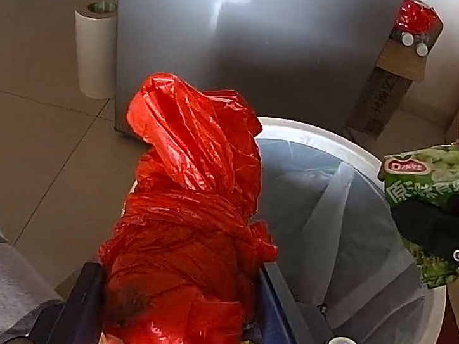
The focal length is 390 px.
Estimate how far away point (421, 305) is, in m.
0.236
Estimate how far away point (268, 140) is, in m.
0.331
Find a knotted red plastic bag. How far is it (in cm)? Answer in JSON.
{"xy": [181, 258], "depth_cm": 10.2}
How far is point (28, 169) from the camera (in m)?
0.851
